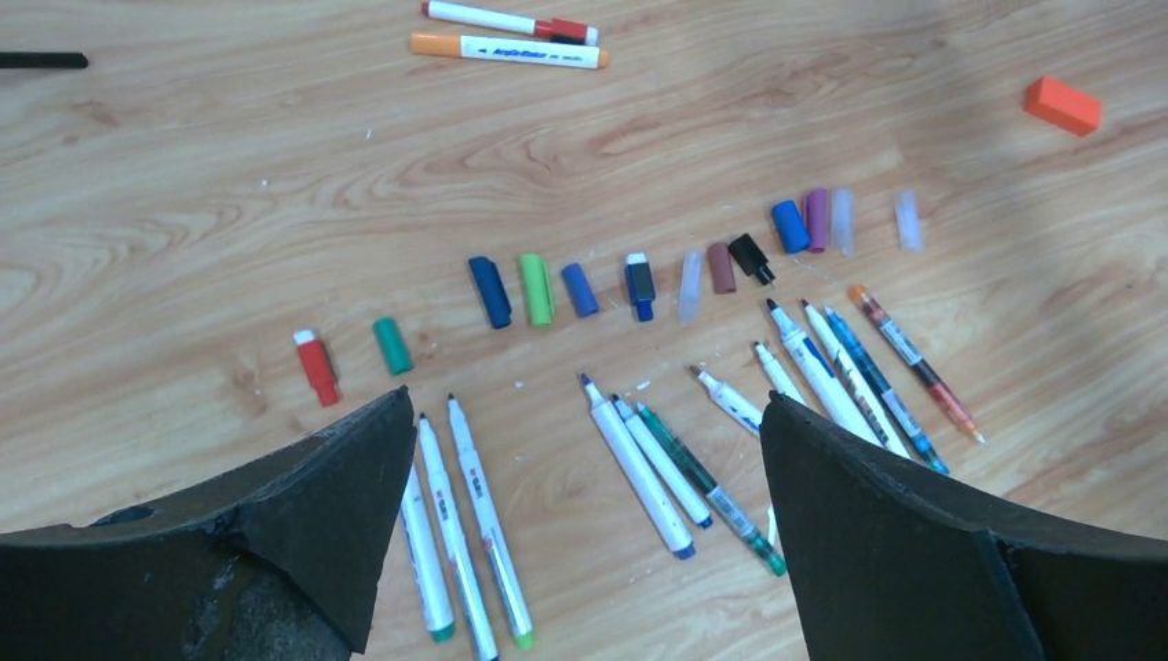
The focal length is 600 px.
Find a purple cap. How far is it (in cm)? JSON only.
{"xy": [817, 198], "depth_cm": 37.9}
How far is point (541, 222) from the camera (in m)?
0.355
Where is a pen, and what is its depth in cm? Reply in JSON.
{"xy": [938, 389], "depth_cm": 36.3}
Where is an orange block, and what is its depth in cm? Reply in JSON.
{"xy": [1059, 103], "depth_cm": 42.9}
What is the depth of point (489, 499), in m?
0.304
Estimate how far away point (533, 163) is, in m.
0.364
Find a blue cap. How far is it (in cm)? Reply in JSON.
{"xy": [586, 306], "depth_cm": 33.8}
